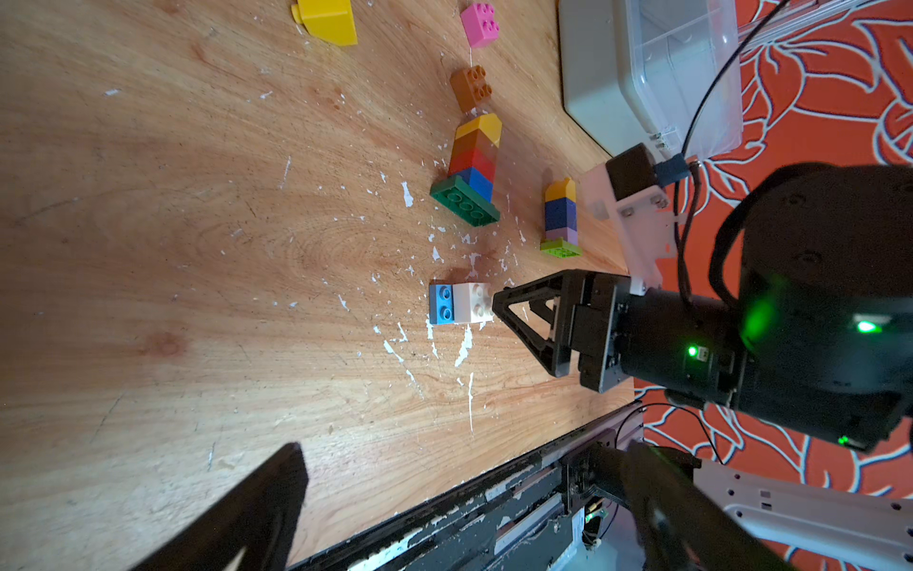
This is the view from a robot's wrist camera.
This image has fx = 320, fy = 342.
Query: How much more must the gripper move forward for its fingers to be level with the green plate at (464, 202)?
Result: 22.0 cm ahead.
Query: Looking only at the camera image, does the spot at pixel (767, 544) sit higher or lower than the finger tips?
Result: In the camera image, the spot at pixel (767, 544) appears lower than the finger tips.
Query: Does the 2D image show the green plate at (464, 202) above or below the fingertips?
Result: The green plate at (464, 202) appears above the fingertips in the 2D image.
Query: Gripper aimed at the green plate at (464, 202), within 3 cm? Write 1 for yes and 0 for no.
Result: 1
